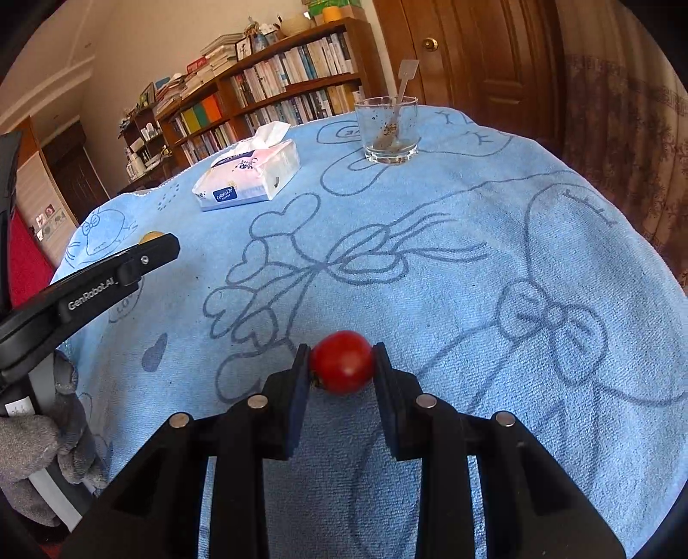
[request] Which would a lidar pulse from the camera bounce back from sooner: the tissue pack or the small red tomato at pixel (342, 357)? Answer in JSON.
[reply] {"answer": "the small red tomato"}
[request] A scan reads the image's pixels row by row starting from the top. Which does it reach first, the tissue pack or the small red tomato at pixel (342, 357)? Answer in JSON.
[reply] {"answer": "the tissue pack"}
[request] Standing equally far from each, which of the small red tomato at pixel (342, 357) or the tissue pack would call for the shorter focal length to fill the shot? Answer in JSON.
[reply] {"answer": "the tissue pack"}
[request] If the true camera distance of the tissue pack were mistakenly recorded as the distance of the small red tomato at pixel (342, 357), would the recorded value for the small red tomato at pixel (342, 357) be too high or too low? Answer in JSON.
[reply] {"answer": "too high"}
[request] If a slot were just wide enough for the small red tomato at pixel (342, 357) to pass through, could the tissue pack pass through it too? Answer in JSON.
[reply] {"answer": "no"}
